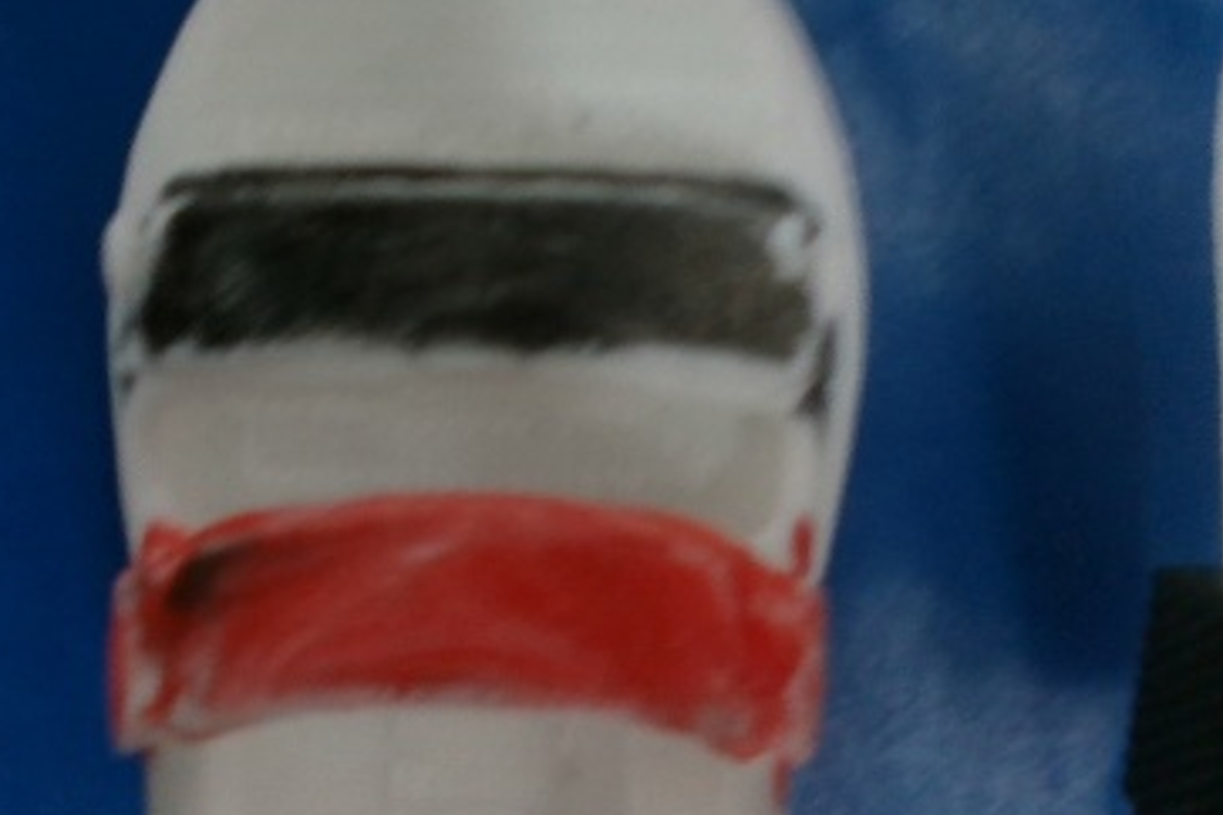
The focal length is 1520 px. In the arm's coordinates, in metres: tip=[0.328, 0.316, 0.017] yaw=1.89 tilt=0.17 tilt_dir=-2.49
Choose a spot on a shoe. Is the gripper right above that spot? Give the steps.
Shoe: at (480, 446)
Where the gripper would land: (581, 679)
Offset right in the picture ≈ -0.006 m
Offset up in the picture ≈ 0.022 m
Picture right, in the arm's axes = (cos(yaw), sin(yaw)) = (cos(1.89), sin(1.89)) = (-0.314, 0.949)
Picture up, in the arm's axes = (-sin(yaw), cos(yaw)) = (-0.949, -0.314)
Move = offset right * picture right + offset up * picture up = -0.006 * (-0.314, 0.949) + 0.022 * (-0.949, -0.314) = (-0.019, -0.013) m
Goal = tip + move = (0.328, 0.316) + (-0.019, -0.013) = (0.309, 0.303) m
Distance to move = sqrt((-0.019)^2 + (-0.013)^2) = 0.023 m
Lined up (within 0.02 m)? 0.023 >= 0.02, so no
